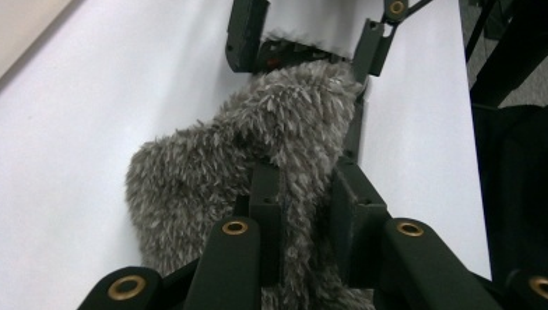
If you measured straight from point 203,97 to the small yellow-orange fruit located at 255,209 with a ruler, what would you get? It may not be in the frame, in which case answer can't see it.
can't see it

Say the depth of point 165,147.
11.4 cm

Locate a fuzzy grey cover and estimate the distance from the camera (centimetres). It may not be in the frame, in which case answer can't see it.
260,152, 9.7 cm

